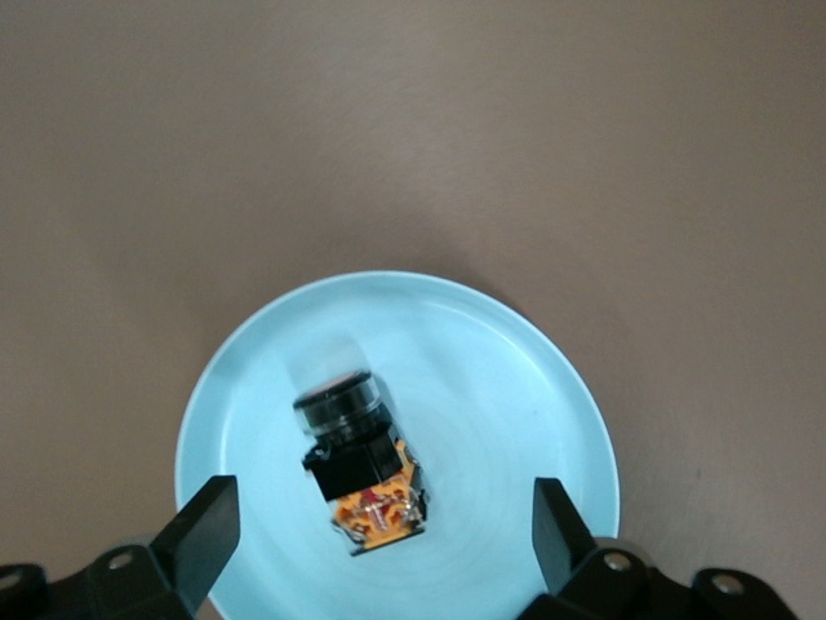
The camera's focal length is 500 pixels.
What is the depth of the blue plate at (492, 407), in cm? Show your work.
Physical size ~ 18.0 cm
Edge pixels: (178, 445), (609, 445)
Apparent size = 609 - 178 = 431 px
Distance from the camera = focal length * physical size / apparent size = 500 * 18.0 / 431 = 20.9 cm
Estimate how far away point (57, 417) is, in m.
0.24
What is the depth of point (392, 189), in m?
0.22
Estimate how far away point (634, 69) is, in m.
0.20
